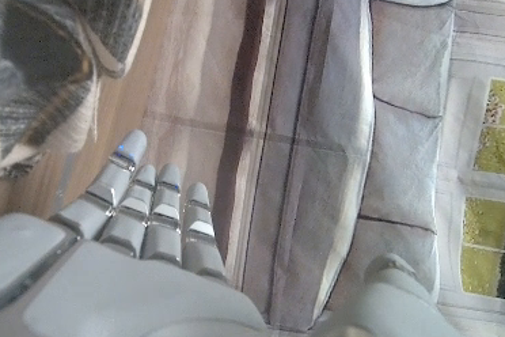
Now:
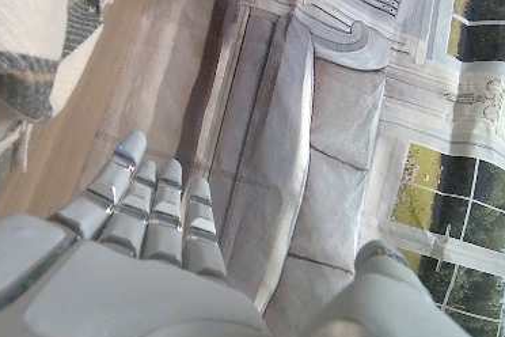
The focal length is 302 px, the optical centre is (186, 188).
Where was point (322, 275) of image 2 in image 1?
[399, 235]
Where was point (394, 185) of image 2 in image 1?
[474, 130]
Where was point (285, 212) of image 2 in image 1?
[352, 172]
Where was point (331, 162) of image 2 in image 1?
[399, 113]
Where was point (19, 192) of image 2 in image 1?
[88, 167]
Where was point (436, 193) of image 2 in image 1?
out of view
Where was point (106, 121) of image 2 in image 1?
[152, 99]
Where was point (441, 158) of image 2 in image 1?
out of view
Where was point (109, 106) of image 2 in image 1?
[154, 83]
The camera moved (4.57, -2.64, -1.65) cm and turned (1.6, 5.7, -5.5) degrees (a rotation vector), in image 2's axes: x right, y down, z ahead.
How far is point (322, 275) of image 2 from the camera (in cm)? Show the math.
Same point in image 1: (399, 235)
Lens distortion: small, but non-square pixels can throw off triangulation
Depth by eye ≈ 53.3 cm
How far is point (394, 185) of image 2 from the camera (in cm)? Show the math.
Same point in image 1: (474, 130)
Lens distortion: small
Without the rotation = (474, 130) rotated by (-1.6, -5.7, 5.5) degrees = (424, 167)
Parallax in x = 424 - 394 = 30 px
Pixels from centre = 424 - 186 = 238 px
Depth = (focal length · move right - pixels from centre · move ahead) / parallax = (302 · 4.57 - 238 · (-1.65)) / 30 = (1380.14 - (-392.7)) / 30 = 1772.84 / 30 = 59.1 cm
